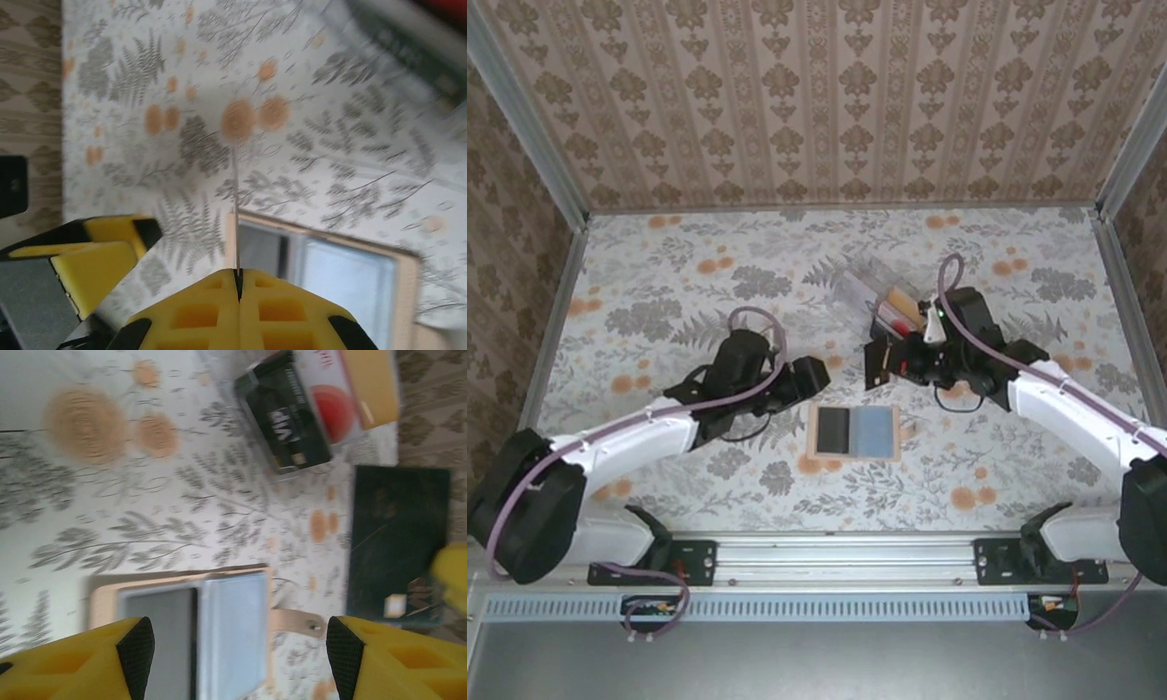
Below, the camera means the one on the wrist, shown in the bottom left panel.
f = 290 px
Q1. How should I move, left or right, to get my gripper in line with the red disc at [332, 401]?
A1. right

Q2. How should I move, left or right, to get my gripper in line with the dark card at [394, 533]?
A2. right

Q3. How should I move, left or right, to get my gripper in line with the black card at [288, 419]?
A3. right

